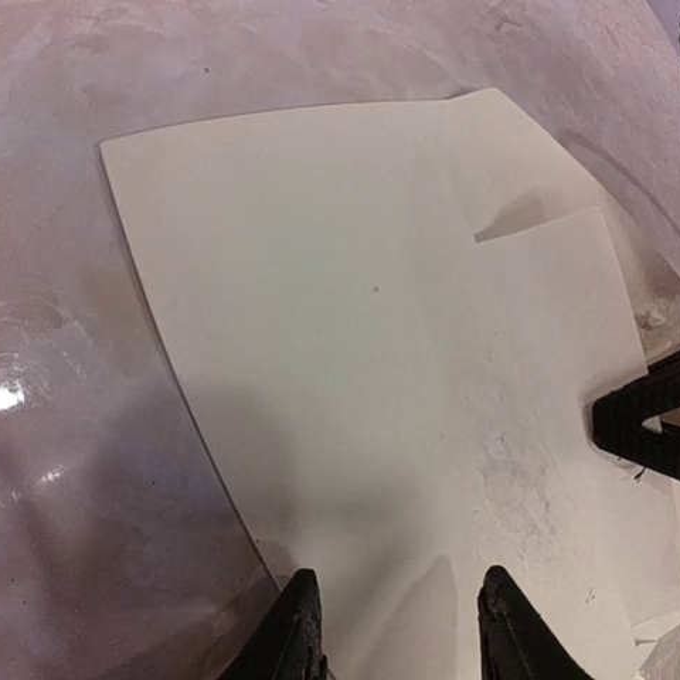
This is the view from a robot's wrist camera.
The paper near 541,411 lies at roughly 13.8 cm from the camera.
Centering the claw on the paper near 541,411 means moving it 4.1 cm right and 0.8 cm up.
